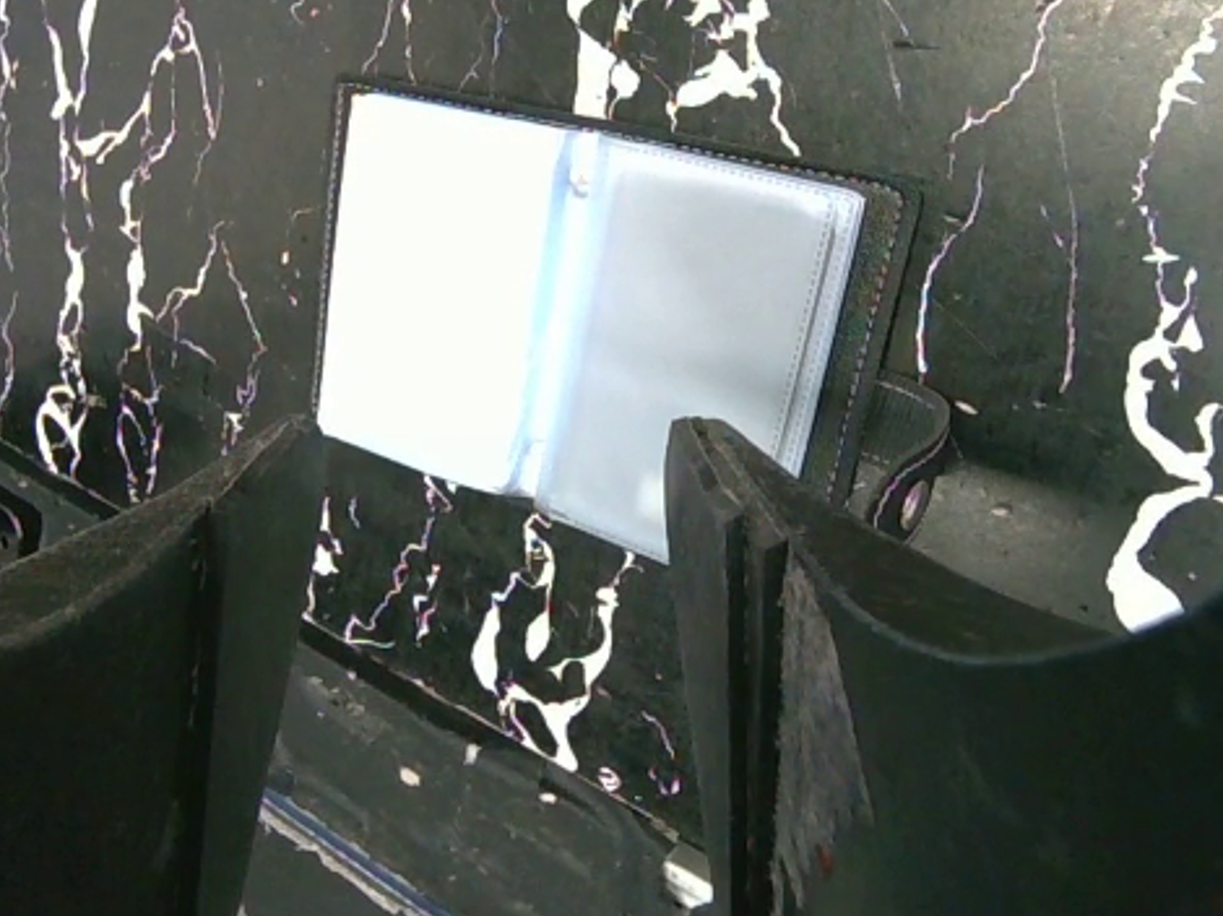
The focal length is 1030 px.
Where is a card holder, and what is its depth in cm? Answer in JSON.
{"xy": [555, 284], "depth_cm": 25.6}
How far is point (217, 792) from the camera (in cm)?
9.7
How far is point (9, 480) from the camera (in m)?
0.40
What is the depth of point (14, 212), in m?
0.38
